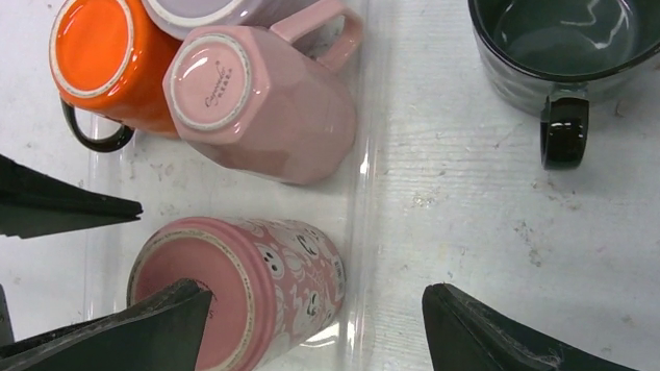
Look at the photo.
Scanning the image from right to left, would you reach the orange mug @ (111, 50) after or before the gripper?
After

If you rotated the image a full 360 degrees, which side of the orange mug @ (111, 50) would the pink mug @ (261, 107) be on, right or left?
Right

